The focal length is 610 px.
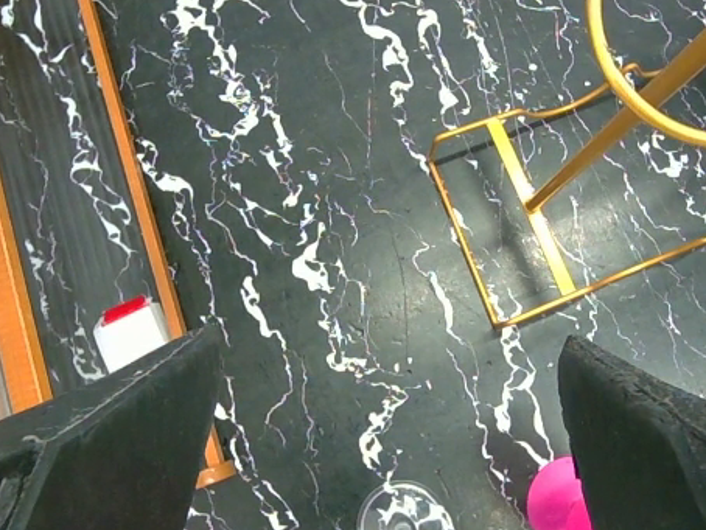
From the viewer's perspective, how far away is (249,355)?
1.621 feet

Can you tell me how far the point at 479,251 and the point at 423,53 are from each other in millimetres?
180

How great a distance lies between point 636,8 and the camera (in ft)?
1.71

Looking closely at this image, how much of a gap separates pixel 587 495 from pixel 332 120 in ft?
1.45

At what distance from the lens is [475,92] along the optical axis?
0.52 m

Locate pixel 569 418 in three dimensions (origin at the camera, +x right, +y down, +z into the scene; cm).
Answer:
(4.9, 3.5, 13.5)

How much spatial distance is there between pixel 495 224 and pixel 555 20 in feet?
0.63

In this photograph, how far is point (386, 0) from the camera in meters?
0.54

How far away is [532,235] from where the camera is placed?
49.4cm

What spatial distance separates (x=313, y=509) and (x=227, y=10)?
1.407 feet

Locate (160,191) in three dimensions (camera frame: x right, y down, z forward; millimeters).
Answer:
(-160, -61, 522)

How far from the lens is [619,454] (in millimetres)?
104

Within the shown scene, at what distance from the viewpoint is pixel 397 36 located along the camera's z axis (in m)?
0.53

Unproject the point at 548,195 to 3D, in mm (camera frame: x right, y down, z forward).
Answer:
(132, -47, 404)

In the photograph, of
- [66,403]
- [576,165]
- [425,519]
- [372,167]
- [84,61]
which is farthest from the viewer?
[84,61]

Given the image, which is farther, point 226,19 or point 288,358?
point 226,19

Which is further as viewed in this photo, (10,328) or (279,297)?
(279,297)

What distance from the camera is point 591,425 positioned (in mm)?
119

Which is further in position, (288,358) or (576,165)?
(288,358)

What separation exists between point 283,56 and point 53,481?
19.76 inches

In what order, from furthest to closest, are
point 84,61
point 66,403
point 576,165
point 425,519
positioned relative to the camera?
point 84,61 → point 425,519 → point 576,165 → point 66,403

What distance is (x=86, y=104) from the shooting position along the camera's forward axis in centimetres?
54.0

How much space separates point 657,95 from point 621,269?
268 mm
